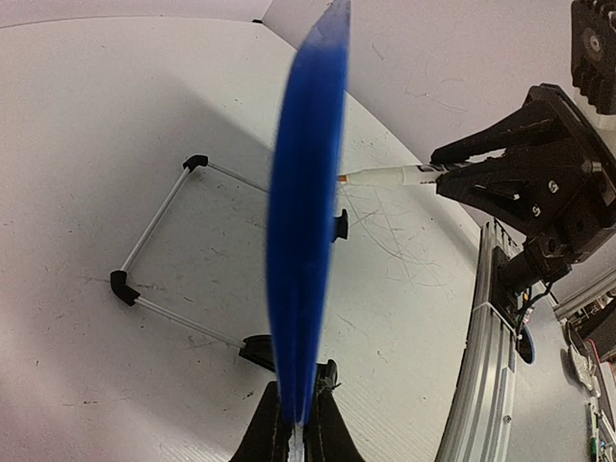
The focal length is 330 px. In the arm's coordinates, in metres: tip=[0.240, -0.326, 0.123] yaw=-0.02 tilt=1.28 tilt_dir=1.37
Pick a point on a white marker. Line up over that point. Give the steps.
White marker: pixel (407, 175)
Where the gripper would land: (196, 429)
Gap right in the picture ~ 0.041 m
Gap up in the picture ~ 0.099 m
Picture right, in the arm's axes = (cos(yaw), sin(yaw)) = (cos(-0.02), sin(-0.02)) = (1.000, -0.020)
Picture up, in the arm's axes = (-sin(yaw), cos(yaw)) = (0.020, 1.000)
Move = gap right * picture right + gap up * picture up = 0.041 * (1.000, -0.020) + 0.099 * (0.020, 1.000) = (0.043, 0.098) m
New position = tip + move = (0.240, -0.326) + (0.043, 0.098) = (0.283, -0.228) m
Distance to move = sqrt(0.043**2 + 0.098**2) = 0.107 m
Lined up before moving (within 0.02 m)? 0.107 >= 0.02, so no
